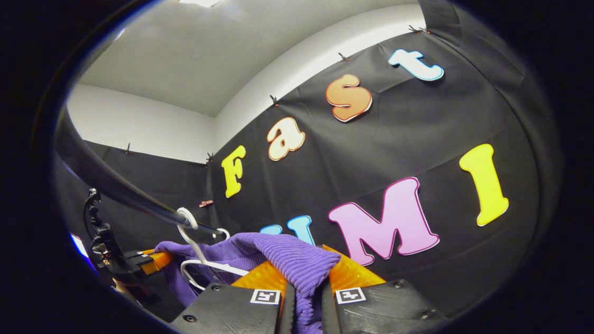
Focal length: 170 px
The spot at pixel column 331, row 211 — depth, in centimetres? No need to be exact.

around 58cm

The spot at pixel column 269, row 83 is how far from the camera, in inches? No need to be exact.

around 61in

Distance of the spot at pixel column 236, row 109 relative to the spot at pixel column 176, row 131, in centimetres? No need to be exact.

around 81cm

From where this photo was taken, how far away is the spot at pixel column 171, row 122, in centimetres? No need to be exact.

around 160cm

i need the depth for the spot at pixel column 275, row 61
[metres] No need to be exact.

around 1.67m

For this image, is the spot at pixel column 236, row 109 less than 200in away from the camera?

yes

